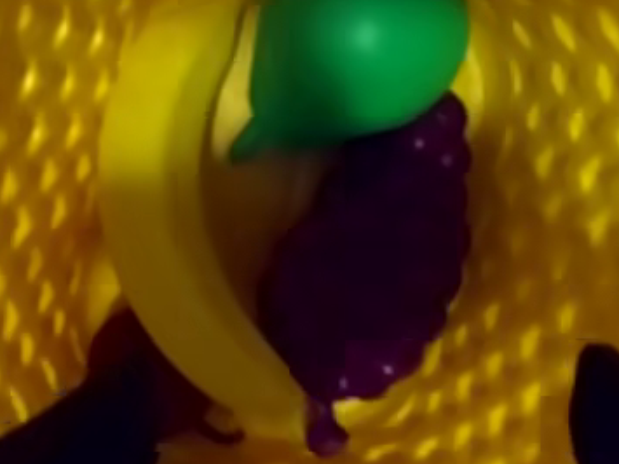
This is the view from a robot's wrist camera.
Estimate the real-world distance between the yellow basket at (609, 156) and the spot at pixel (335, 278).
91 millimeters

Let me check the distance from the green pear at (363, 32) to the banana at (163, 225).
82 millimeters

What's the distance to the banana at (163, 225) from the camera position?
201 millimeters

Figure out whether the spot at pixel (51, 11) or the green pear at (363, 32) is nearer the camera.
The spot at pixel (51, 11)

For the log: distance between the spot at pixel (597, 316) and the spot at pixel (143, 6)?
158 millimeters

Are the camera and the yellow basket at (609, 156) separated by more than 400 millimeters? Write 1 for yes and 0 for no.
0

How far back from the lens is the spot at pixel (108, 225)?
202 millimeters

Estimate depth: the spot at pixel (70, 178).
188 millimeters

